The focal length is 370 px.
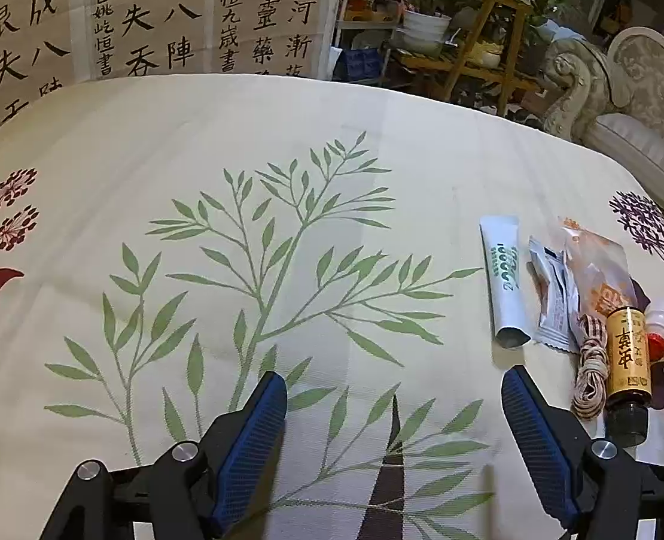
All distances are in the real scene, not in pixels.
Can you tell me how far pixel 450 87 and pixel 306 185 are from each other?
1.051m

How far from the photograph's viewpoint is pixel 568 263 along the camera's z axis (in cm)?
17.3

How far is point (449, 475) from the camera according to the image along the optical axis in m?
0.112

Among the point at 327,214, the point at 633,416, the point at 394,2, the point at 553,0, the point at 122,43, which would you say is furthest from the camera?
the point at 394,2

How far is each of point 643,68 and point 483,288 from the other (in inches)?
86.20

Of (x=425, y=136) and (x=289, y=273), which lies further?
(x=425, y=136)

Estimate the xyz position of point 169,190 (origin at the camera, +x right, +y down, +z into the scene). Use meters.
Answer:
(-0.100, -0.048, 0.206)

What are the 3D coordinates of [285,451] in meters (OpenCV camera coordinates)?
(-0.018, 0.062, 0.115)

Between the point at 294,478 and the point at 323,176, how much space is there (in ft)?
0.571

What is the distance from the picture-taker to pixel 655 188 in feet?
3.296

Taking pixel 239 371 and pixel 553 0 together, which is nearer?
pixel 239 371

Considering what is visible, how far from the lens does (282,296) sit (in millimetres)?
161

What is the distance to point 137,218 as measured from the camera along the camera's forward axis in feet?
0.611

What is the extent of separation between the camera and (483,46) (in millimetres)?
972

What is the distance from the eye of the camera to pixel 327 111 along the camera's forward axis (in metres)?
0.295

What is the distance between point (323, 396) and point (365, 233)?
94mm

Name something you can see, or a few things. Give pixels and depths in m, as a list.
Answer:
- tube (506, 283): 0.163 m

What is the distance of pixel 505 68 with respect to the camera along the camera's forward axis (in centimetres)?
98.7
